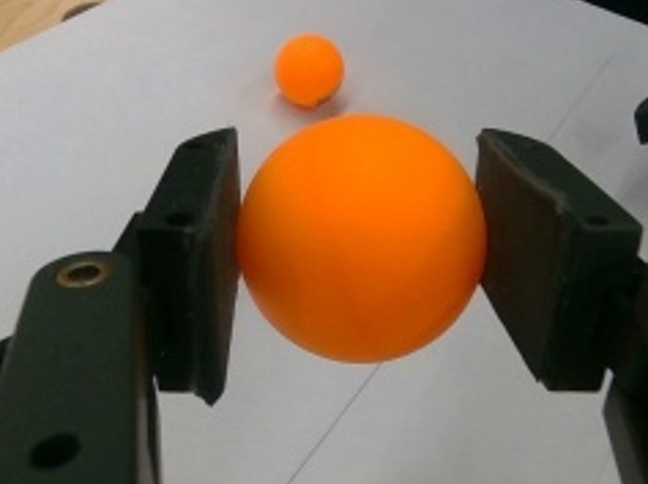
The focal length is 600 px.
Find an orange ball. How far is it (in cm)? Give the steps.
Position in the image: (310, 61)
Opposite edges: (283, 95), (333, 44)
Size in pixels = sqrt((333 - 283)**2 + (95 - 44)**2) = 71 px
True size ~ 4.0 cm
Depth = focal length * true size / size in pixels = 600 * 4.0 / 71 = 33.8 cm
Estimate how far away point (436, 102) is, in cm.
36.8
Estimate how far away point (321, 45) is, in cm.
33.2
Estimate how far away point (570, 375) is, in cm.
8.8
